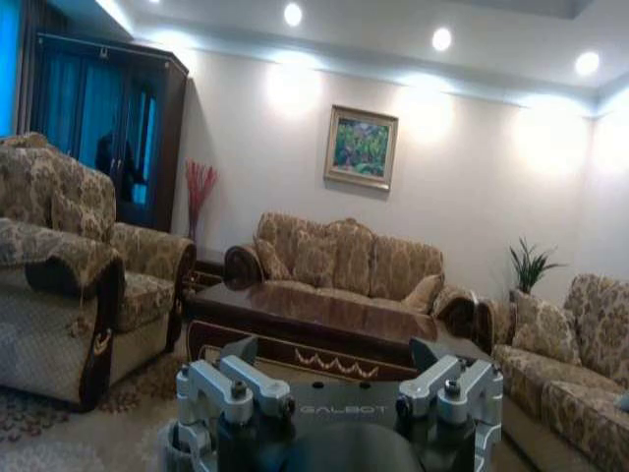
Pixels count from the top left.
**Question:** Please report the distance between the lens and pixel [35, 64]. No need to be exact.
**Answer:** Around 136 inches.

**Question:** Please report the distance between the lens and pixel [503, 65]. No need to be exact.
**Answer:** Around 132 inches.

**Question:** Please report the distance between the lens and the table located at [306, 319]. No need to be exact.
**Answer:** Around 68 inches.

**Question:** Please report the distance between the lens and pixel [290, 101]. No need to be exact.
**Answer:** Around 146 inches.

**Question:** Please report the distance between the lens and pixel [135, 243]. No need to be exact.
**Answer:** Around 93 inches.

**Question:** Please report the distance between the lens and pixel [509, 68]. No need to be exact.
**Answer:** Around 133 inches.

